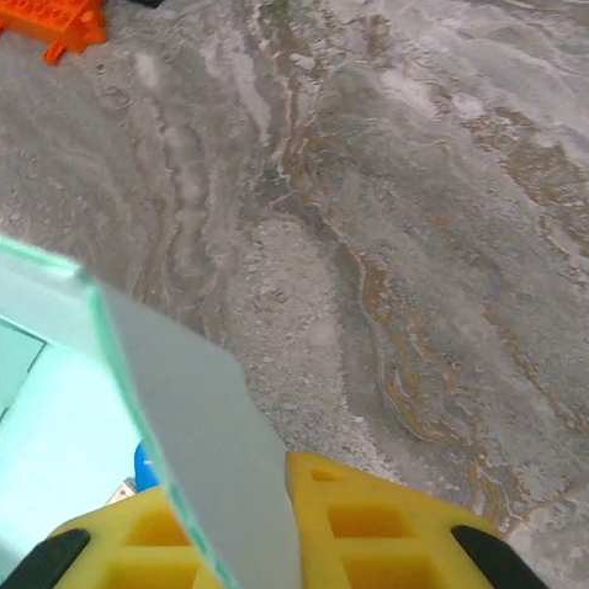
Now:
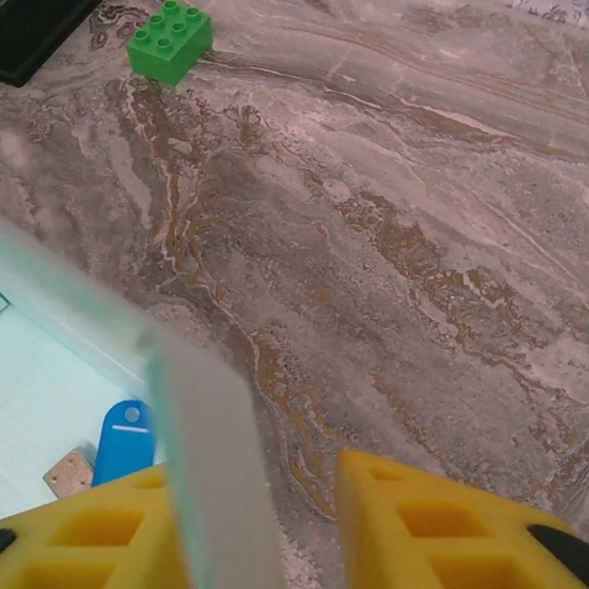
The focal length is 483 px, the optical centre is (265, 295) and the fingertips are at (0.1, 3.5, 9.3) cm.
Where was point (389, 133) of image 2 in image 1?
[540, 38]
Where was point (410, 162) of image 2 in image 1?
[562, 71]
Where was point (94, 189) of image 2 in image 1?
[217, 107]
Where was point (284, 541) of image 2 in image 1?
[372, 451]
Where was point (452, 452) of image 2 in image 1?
[565, 392]
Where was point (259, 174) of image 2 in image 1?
[382, 89]
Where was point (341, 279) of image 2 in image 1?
[461, 202]
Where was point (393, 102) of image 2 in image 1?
[549, 0]
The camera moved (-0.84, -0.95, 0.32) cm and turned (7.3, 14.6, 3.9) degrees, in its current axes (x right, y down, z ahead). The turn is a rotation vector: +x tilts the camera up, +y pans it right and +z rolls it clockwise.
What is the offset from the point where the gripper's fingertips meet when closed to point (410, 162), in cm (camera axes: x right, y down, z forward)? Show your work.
Match in image 1: (562, 71)
Lens distortion: small, but the shift is too small to rely on once the turn is undone
Estimated depth ≈ 27.0 cm
Right of the camera = (x - centre x) × depth / focal length = (410 - 265) × 27.0 / 483 = 8.1 cm
Down from the camera = (y - centre y) × depth / focal length = (162 - 295) × 27.0 / 483 = -7.4 cm
From the fingertips = (right, down, depth) - fingertips = (8.1, -7.4, 27.0) - (0.1, 3.5, 9.3) = (8.0, -10.9, 17.7) cm
Would the fingertips close on that exact spot? no
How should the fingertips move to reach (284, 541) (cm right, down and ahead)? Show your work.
Match in image 1: (372, 451)
Lens distortion: small, but the shift is too small to rely on once the turn is undone
Estimated depth ≈ 18.7 cm
Right of the camera = (x - centre x) × depth / focal length = (284 - 265) × 18.7 / 483 = 0.7 cm
Down from the camera = (y - centre y) × depth / focal length = (541 - 295) × 18.7 / 483 = 9.5 cm
From the fingertips = (right, down, depth) - fingertips = (0.7, 9.5, 18.7) - (0.1, 3.5, 9.3) = (0.6, 6.0, 9.4) cm
Would the fingertips close on that exact spot? no
